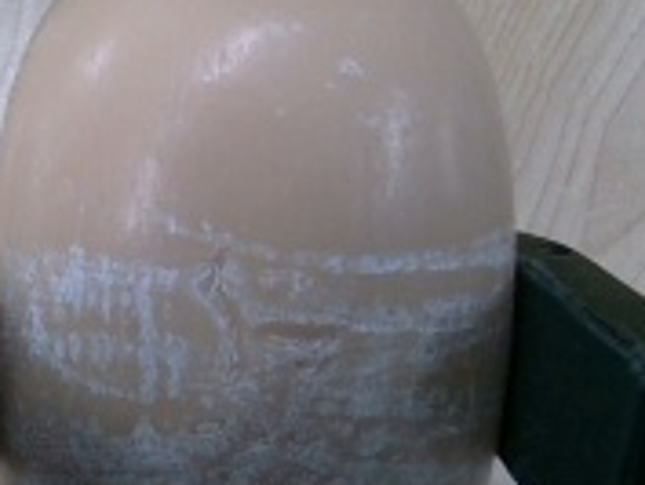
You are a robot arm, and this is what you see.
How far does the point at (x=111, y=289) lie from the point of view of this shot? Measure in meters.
0.064 metres

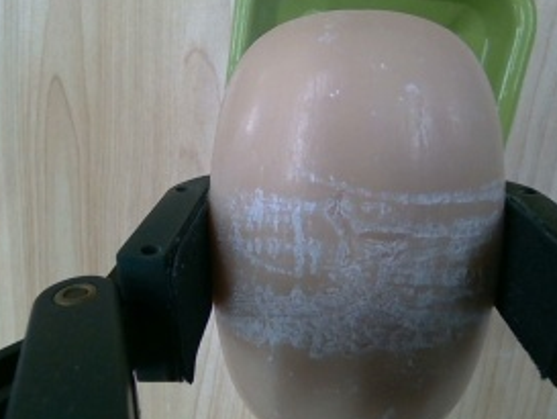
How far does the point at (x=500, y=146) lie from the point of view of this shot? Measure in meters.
0.073 metres

